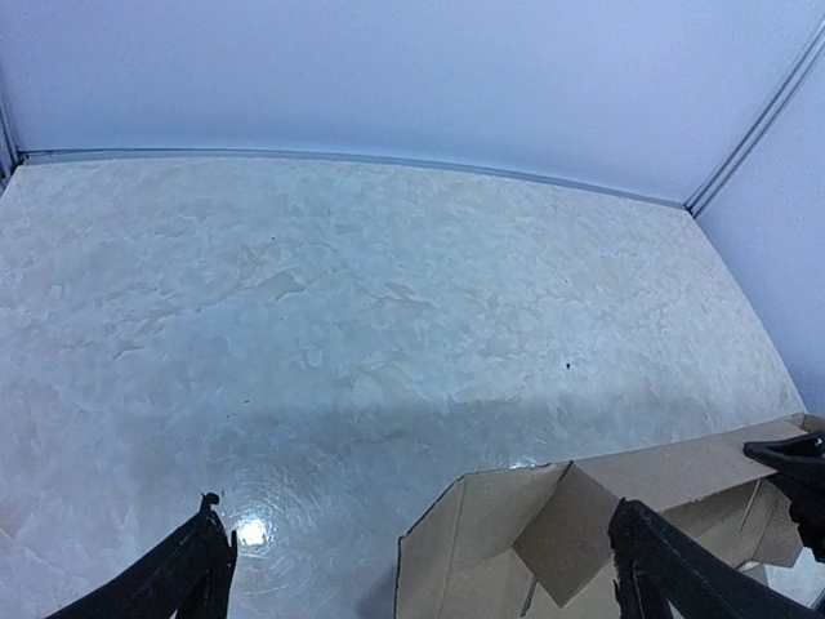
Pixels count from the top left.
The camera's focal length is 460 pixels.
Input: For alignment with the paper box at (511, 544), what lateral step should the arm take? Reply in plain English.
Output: Something like 5.1 cm to the right.
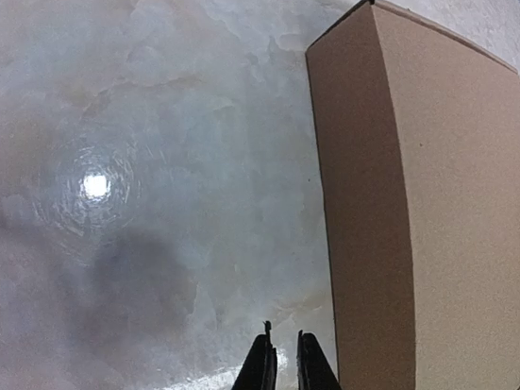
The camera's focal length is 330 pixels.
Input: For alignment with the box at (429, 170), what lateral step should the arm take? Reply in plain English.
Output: Something like 6.8 cm to the right.
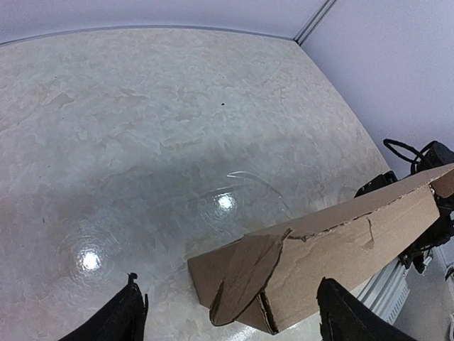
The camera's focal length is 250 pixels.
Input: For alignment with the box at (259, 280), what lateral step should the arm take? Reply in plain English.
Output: Something like 1.5 cm to the right.
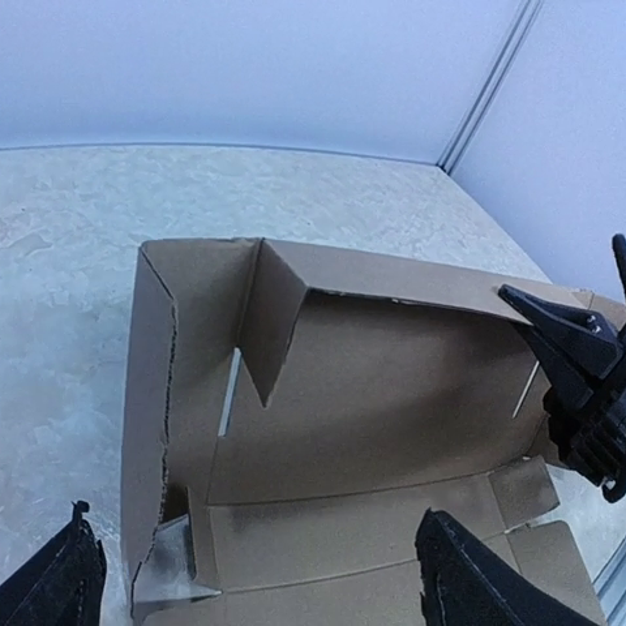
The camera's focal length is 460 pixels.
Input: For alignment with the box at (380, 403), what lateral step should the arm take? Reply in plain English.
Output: Something like 7.9 cm to the right.
